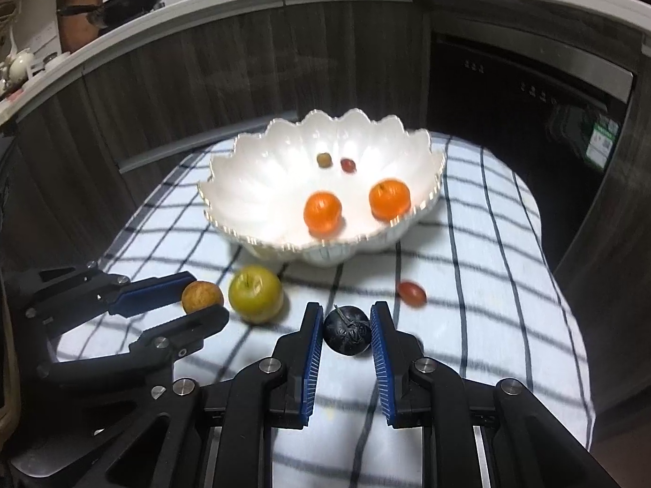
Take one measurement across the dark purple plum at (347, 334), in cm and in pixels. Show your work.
True size ≈ 2.1 cm
Edge pixels: (347, 305), (347, 356)
Apparent size = 356 − 305 = 51 px
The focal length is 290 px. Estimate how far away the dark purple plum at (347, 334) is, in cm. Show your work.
Depth = focal length × true size ÷ apparent size = 290 × 2.1 ÷ 51 = 11.9 cm
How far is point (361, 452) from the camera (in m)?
0.16
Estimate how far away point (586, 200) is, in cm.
37.7
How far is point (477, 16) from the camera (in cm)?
46.6
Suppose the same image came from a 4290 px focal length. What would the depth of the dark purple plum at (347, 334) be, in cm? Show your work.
Depth = focal length × true size ÷ apparent size = 4290 × 2.1 ÷ 51 = 176.6 cm
